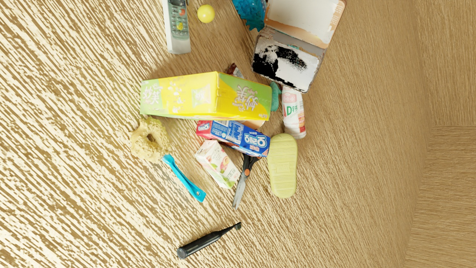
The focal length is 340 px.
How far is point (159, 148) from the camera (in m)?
0.69
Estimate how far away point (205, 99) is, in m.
0.62
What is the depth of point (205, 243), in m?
0.80
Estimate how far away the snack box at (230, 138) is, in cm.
83.6
